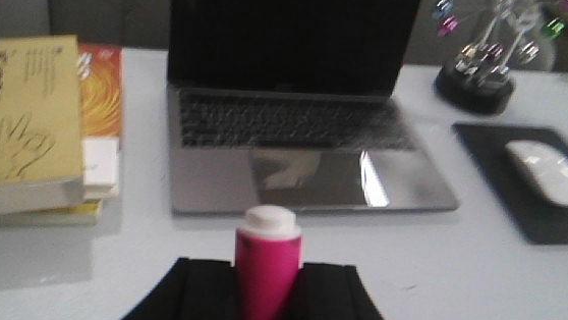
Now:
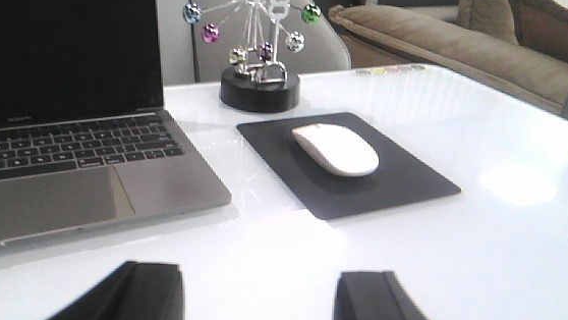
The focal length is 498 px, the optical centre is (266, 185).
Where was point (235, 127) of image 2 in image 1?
[451, 126]
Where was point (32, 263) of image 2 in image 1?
[317, 227]
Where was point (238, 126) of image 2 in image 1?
[455, 125]
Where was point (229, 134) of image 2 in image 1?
[445, 130]
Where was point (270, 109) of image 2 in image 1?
[479, 108]
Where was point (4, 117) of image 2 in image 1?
[272, 83]
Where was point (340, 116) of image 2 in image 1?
[545, 132]
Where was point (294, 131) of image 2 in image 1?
[507, 145]
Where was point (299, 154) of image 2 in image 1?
[510, 168]
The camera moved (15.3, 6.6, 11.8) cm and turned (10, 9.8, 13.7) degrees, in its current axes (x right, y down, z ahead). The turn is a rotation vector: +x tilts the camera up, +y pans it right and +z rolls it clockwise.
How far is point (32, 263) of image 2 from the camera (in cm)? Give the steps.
Same point in image 1: (317, 227)
Lens distortion: small
Corrected for the turn = (317, 227) rotated by (-10, -9.8, -13.7) degrees = (252, 312)
Shift in x = 252 − 32 = 220 px
Pixels from centre = 252 − 266 = -14 px
Depth = (focal length × move right − pixels from centre × move ahead) ÷ shift = (498 × 15.3 − (-14) × 11.8) ÷ 220 = (7619.4 − (-165.2)) ÷ 220 = 7784.6 ÷ 220 = 35.4 cm
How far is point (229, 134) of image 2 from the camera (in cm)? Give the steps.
Same point in image 1: (445, 130)
Lens distortion: small
Corrected for the turn = (445, 130) rotated by (-10, -9.8, -13.7) degrees = (346, 188)
Shift in x = 346 − 229 = 117 px
Pixels from centre = 346 − 266 = 80 px
Depth = (focal length × move right − pixels from centre × move ahead) ÷ shift = (498 × 15.3 − 80 × 11.8) ÷ 117 = (7619.4 − 944) ÷ 117 = 6675.4 ÷ 117 = 57.1 cm
